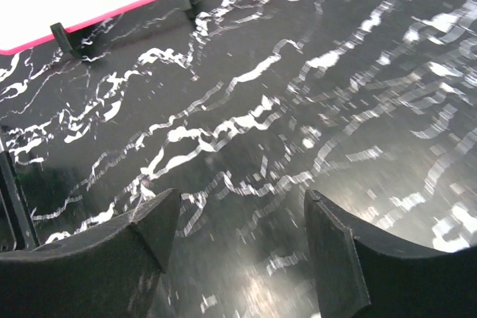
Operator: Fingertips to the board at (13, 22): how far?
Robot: 36.4 cm
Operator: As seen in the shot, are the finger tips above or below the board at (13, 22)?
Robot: below
